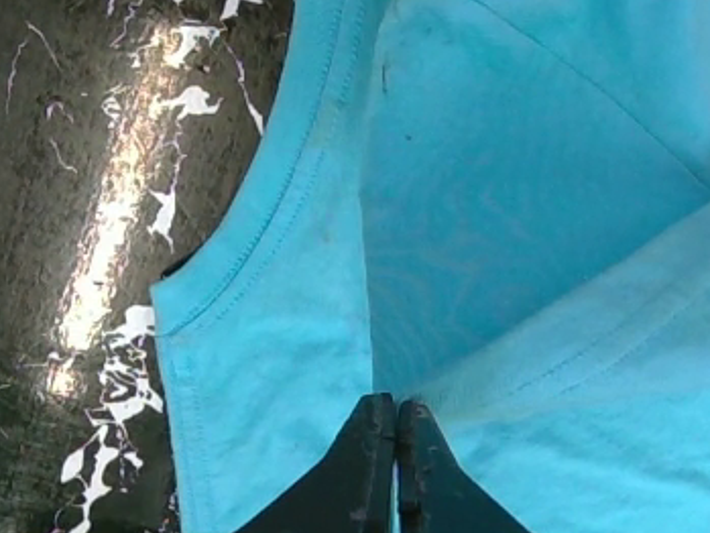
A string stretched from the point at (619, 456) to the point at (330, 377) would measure 120 mm.
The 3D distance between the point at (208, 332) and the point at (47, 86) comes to 96 mm.
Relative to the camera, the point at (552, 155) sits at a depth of 277 mm.
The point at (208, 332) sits 285 mm from the camera.
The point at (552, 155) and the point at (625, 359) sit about 81 mm from each other.
